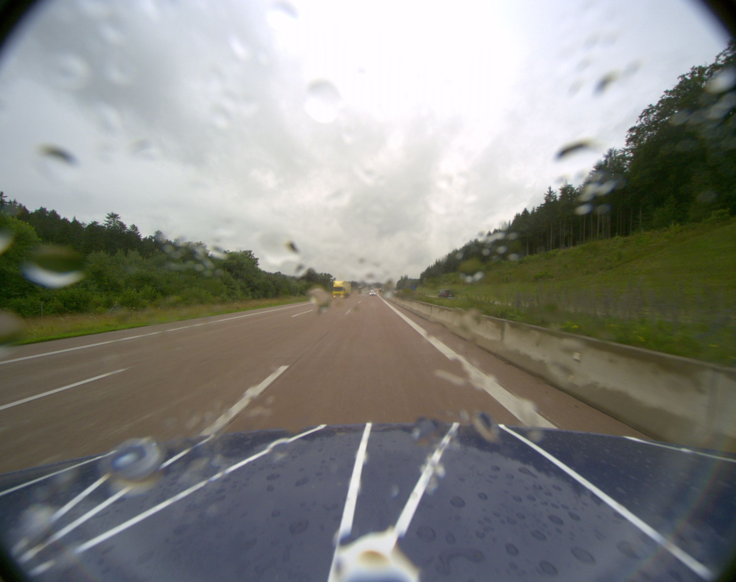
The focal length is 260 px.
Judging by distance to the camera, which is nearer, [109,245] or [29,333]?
[29,333]

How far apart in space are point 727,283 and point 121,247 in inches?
4693

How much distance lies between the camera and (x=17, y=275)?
20517 mm

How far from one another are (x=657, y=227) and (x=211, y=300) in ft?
255

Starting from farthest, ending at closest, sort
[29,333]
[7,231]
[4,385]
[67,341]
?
[7,231]
[29,333]
[67,341]
[4,385]

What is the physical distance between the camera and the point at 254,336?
10203mm

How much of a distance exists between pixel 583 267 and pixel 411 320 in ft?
150

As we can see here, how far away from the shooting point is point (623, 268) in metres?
35.6

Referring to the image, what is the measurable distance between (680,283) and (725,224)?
61.0 feet

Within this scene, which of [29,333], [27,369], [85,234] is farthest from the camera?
[85,234]

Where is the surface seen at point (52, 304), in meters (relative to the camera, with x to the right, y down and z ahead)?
(-27.51, 0.88, 22.41)

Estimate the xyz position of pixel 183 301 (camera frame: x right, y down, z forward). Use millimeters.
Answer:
(-25462, 1069, 35468)

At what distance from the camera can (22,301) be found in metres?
19.5

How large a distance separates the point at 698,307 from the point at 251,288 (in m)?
62.3

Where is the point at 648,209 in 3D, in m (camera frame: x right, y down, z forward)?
(60.05, -18.20, 55.65)

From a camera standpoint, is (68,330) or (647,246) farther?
(647,246)

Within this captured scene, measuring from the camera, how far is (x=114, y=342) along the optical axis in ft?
32.0

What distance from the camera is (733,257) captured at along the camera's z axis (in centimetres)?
2506

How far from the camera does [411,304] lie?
19.7 m

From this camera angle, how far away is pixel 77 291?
22.7 metres

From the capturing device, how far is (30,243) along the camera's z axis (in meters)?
24.0

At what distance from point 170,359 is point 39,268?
2757cm
